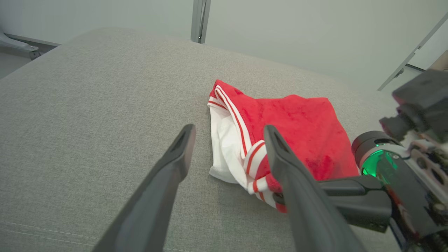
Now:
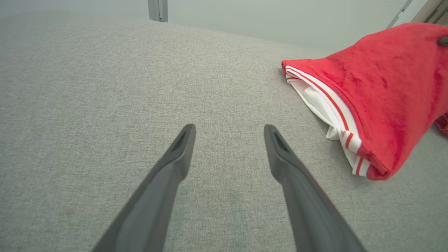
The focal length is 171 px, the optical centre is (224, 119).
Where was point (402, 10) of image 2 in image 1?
[418, 47]
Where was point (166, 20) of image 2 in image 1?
[203, 40]
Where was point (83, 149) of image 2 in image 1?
[159, 122]
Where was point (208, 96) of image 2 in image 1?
hidden
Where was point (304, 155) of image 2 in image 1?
hidden
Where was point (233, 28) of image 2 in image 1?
[259, 52]
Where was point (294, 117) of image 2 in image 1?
hidden
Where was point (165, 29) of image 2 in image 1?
[208, 51]
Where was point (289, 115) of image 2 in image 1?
hidden
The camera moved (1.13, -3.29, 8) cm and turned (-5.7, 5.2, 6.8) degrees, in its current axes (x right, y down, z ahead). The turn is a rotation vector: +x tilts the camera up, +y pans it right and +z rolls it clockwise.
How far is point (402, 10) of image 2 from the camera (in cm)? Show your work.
In image 1: (418, 47)
Lens distortion: too large to triangulate
Depth by eye ≈ 63.0 cm
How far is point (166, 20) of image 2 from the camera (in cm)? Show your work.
In image 1: (203, 40)
Lens distortion: small
With the camera's turn undone = (203, 40) rotated by (5.7, -5.2, -6.8) degrees = (174, 21)
Parallax in x = 174 - 166 = 8 px, too small to triangulate
Depth by eye ≈ 60.5 cm
